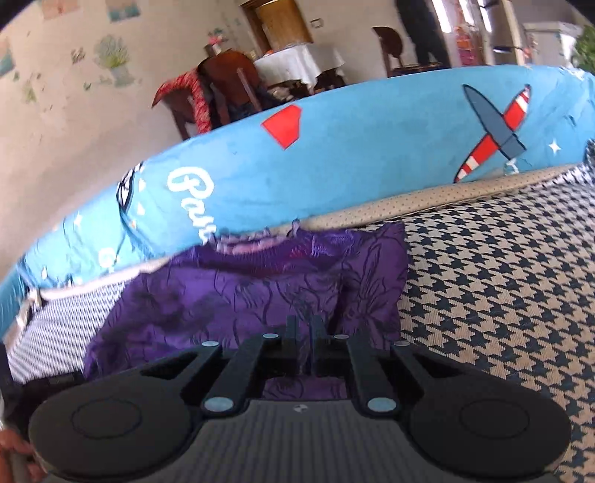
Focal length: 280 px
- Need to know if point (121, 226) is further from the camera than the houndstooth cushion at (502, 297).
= yes
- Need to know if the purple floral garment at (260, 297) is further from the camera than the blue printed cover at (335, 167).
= no
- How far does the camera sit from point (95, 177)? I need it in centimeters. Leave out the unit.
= 121.4
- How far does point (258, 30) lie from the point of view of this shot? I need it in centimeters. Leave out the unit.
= 295.6
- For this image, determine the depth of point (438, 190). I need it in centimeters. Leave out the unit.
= 32.4
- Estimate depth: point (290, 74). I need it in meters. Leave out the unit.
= 1.477
